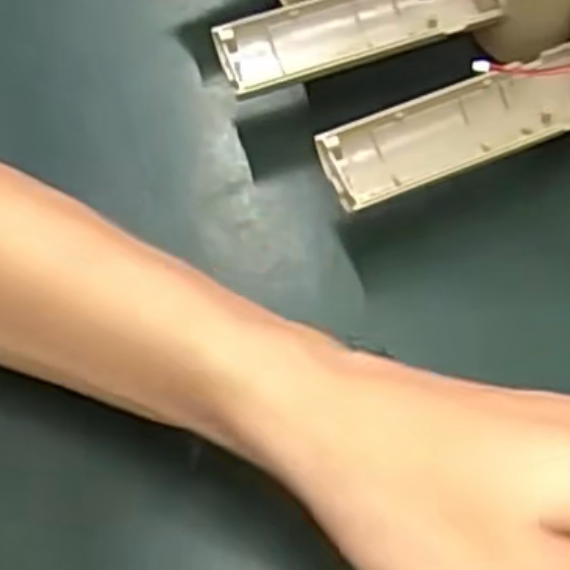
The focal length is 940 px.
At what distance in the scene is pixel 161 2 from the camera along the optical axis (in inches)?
16.29

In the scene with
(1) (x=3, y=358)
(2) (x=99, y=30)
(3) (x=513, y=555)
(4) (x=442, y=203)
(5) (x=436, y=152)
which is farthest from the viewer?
(2) (x=99, y=30)

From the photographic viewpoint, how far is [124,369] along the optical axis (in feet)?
0.81

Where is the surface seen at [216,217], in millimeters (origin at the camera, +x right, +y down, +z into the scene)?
(-25, -25, 354)

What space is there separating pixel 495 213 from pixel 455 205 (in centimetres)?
1.7

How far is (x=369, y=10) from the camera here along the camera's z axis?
365mm

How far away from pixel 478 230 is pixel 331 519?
0.561ft

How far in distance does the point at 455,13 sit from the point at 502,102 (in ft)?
0.14

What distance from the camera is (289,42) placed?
36.8cm

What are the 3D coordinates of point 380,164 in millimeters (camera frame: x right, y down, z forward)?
(33, -42, 327)

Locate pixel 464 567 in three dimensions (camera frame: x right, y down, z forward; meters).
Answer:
(0.038, 0.060, 0.195)

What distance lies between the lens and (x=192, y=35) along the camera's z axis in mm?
416

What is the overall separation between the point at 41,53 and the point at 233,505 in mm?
216

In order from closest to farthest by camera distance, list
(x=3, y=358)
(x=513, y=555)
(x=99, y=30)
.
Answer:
(x=513, y=555), (x=3, y=358), (x=99, y=30)

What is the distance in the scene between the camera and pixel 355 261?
345 mm

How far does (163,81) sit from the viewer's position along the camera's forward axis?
1.288 ft

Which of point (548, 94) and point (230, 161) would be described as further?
point (230, 161)

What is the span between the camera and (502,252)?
34.0cm

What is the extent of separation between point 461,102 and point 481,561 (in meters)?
0.19

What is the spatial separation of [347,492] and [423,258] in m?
0.15

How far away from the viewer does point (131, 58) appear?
40.2 centimetres

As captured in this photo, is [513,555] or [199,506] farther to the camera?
[199,506]

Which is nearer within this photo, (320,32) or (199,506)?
(199,506)
